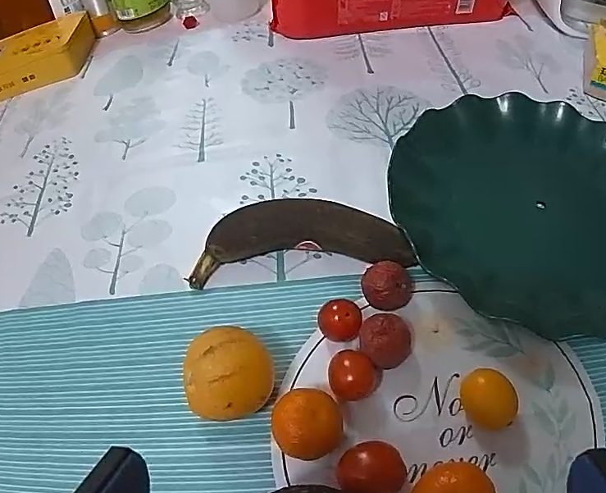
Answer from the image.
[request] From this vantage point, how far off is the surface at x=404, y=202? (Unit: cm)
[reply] 35.0
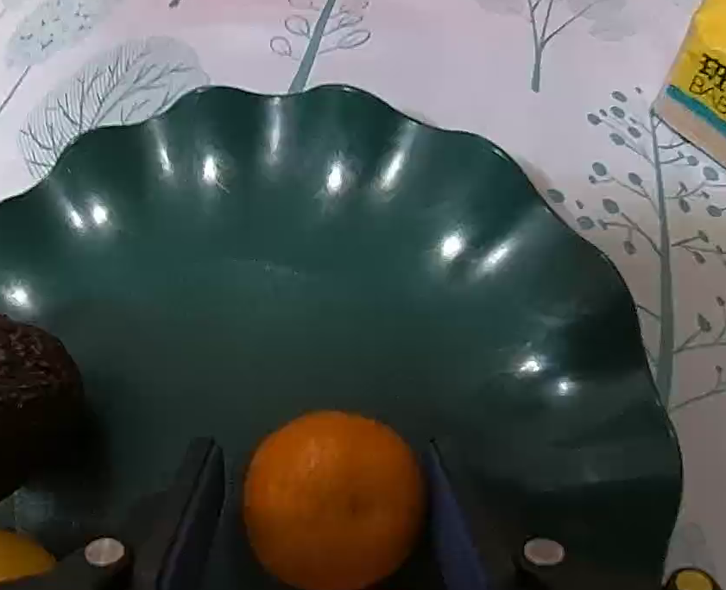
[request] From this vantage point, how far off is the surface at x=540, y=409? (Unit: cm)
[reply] 12.2
